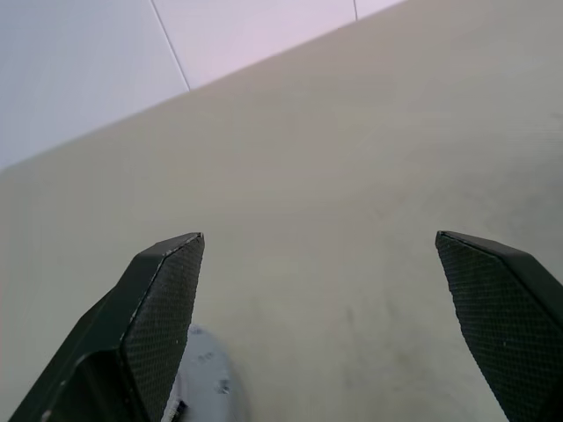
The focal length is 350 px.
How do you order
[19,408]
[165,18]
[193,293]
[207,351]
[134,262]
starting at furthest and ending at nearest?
[165,18] > [207,351] > [193,293] > [134,262] > [19,408]

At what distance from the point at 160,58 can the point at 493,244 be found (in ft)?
2.04

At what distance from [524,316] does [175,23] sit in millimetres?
634

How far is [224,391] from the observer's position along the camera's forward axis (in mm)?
169

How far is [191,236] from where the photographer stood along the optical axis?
0.309 ft

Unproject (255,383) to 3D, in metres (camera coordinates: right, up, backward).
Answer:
(-0.013, -0.083, -0.167)

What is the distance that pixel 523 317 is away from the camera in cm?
6.5

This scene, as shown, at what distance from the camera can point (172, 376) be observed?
0.08 m

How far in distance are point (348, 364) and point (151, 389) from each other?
4.45 inches

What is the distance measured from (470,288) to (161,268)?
0.239 feet

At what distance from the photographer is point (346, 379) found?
0.15 meters

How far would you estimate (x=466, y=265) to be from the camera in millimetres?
86

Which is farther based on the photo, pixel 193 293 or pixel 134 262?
pixel 193 293

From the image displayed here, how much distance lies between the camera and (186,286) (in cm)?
8.8

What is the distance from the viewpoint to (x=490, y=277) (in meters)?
0.08

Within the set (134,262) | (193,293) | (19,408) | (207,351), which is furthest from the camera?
(207,351)

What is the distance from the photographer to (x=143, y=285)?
0.216 ft

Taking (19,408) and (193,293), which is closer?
(19,408)

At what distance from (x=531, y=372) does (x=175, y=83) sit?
25.46 inches

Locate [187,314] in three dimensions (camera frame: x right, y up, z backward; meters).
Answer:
(-0.024, -0.026, -0.087)

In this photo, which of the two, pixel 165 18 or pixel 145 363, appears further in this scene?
pixel 165 18

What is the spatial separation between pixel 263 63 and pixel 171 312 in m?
0.67

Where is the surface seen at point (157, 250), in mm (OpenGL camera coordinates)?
(-29, -8, -79)
